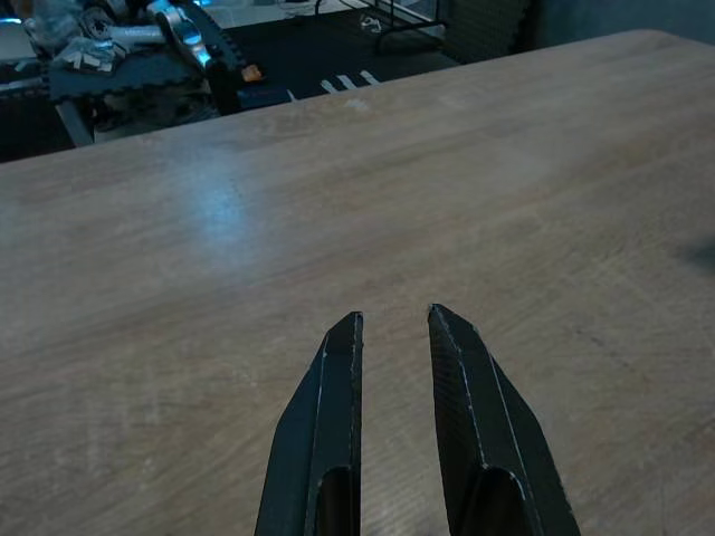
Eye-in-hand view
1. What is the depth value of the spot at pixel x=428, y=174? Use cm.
38.2
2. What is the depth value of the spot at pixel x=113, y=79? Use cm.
121.7
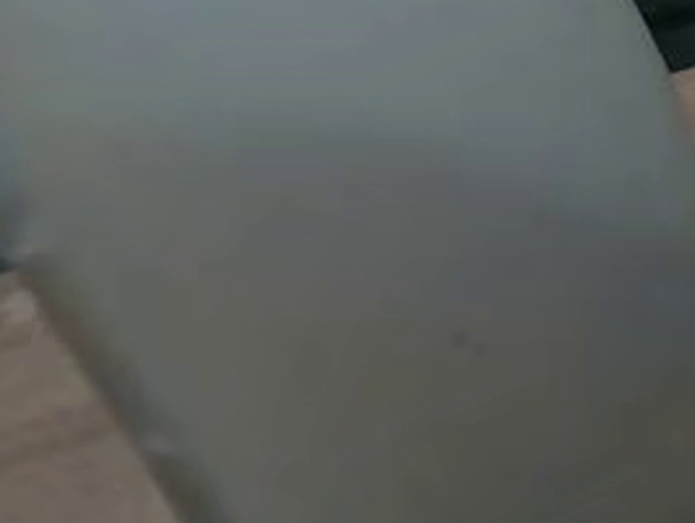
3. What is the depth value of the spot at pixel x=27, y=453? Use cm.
40.3
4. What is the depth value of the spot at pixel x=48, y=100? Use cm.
6.0
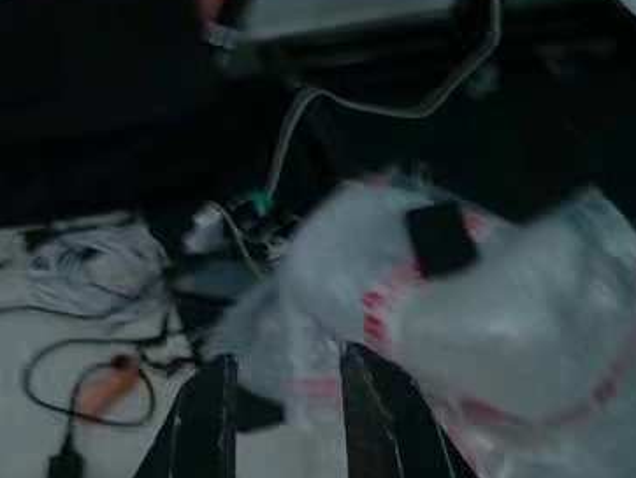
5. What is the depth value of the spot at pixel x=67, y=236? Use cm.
126.4
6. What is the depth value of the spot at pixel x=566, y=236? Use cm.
93.9
